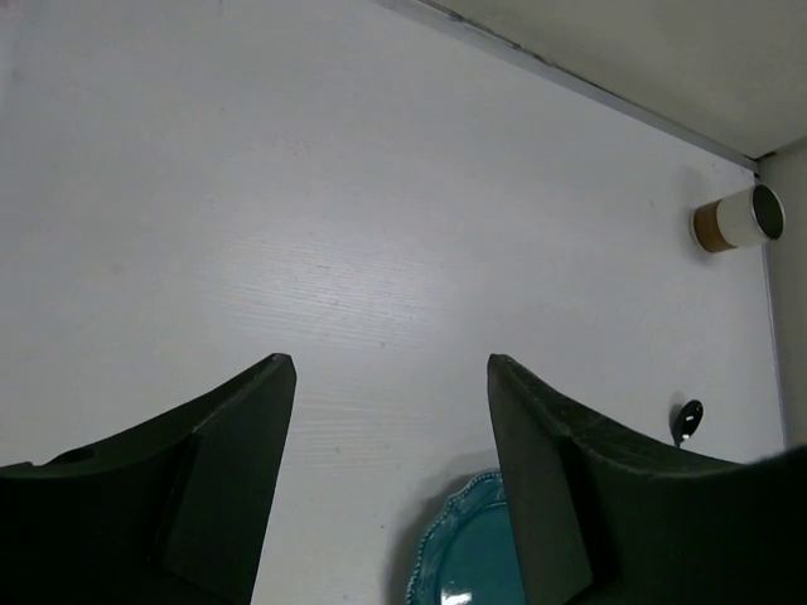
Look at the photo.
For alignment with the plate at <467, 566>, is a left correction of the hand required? No.
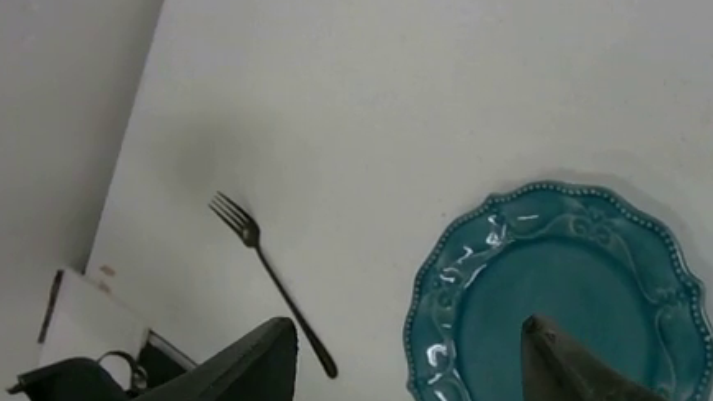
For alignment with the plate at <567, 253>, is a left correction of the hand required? No.
